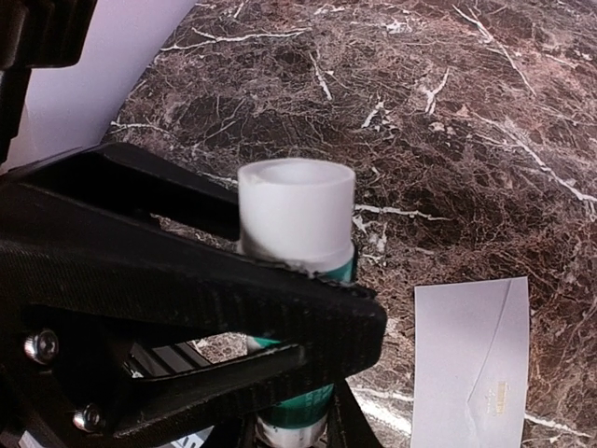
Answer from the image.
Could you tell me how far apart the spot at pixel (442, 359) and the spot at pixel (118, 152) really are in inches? Straight line: 11.0 inches.
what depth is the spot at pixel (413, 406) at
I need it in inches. I'd estimate 9.4 inches.
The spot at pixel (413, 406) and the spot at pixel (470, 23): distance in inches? Somewhere around 17.3 inches.
